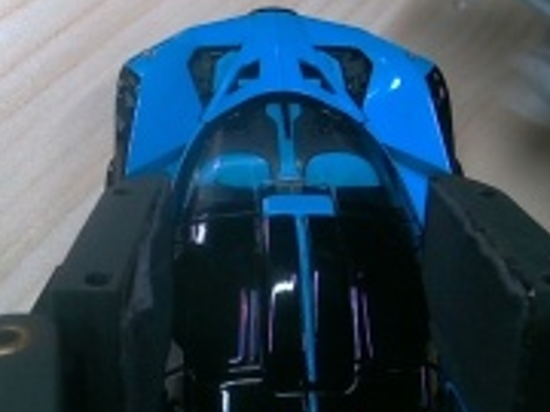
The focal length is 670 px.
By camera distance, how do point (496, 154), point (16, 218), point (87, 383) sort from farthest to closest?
1. point (496, 154)
2. point (16, 218)
3. point (87, 383)

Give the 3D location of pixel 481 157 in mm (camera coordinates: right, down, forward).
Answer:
(48, -12, 159)

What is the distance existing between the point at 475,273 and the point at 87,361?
1.79 inches

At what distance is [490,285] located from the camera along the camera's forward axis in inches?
2.98

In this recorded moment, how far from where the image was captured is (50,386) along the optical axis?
0.060m

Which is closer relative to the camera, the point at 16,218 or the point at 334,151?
the point at 334,151

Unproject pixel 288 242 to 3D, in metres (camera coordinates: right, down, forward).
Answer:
(0.002, 0.005, 0.093)

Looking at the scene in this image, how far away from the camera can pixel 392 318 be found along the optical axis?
9.1 centimetres

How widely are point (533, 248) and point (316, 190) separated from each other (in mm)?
34

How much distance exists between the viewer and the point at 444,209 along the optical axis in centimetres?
8.8

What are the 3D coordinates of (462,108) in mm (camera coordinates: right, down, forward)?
(46, -24, 165)

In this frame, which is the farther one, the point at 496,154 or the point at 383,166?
the point at 496,154

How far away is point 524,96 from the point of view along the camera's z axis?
0.169 m

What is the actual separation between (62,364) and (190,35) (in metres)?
0.086

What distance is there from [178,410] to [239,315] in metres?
0.014

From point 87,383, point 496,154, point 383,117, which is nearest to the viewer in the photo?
point 87,383

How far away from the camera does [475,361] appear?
0.081 m

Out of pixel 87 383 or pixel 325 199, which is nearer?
pixel 87 383

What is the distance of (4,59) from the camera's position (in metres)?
0.158

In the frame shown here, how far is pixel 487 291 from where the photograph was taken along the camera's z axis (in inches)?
3.00

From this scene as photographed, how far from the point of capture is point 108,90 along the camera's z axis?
157mm

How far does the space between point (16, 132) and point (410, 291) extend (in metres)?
0.100

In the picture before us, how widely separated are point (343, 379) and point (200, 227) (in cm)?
2.9
